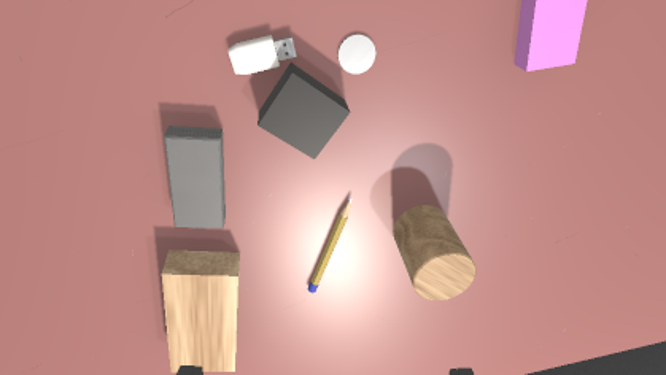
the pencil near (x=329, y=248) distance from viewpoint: 36 cm.
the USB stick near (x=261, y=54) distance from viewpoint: 28 cm.
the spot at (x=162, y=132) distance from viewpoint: 30 cm.
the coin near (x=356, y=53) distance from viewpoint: 29 cm.
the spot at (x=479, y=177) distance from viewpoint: 35 cm.
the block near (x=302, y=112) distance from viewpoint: 28 cm.
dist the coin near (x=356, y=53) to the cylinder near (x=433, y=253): 15 cm.
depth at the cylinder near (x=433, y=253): 31 cm.
